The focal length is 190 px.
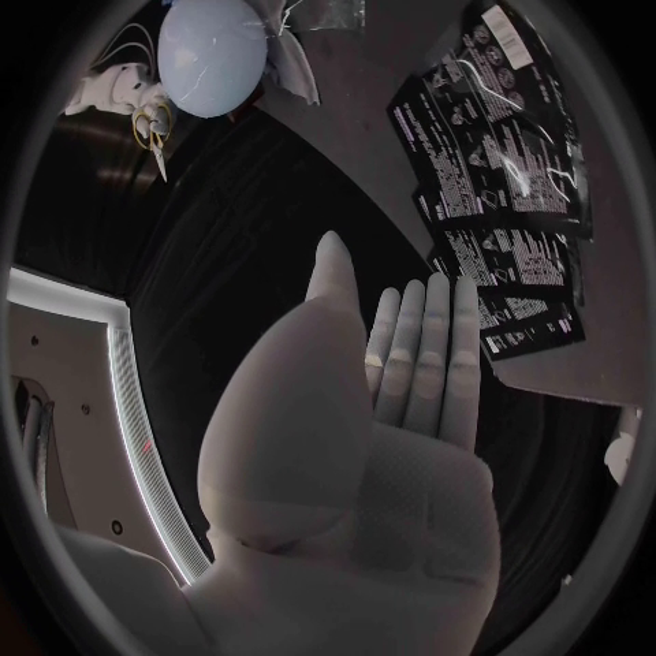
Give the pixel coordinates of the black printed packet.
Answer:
(498, 179)

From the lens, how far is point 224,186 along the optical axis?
0.86 metres

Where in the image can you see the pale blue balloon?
(213, 56)

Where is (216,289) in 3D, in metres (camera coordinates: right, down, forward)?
(-0.554, -0.155, 0.805)

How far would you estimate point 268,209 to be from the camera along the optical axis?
78.1 cm

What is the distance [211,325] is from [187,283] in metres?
0.31

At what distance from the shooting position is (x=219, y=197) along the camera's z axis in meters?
0.86

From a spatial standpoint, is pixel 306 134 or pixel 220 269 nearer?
pixel 306 134

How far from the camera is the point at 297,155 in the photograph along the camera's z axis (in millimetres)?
780

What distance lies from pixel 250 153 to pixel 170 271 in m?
0.78

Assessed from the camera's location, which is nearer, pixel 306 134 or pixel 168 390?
pixel 306 134

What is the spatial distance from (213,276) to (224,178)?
0.52 m

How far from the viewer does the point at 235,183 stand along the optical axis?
0.84m

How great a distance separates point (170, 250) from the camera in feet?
3.07

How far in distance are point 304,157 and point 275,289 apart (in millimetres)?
560

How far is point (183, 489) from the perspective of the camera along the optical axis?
30.93 inches

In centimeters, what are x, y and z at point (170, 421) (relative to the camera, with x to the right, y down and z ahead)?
(-97.5, 45.7, 83.0)

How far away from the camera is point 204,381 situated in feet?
2.55

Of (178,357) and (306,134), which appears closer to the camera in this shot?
(306,134)
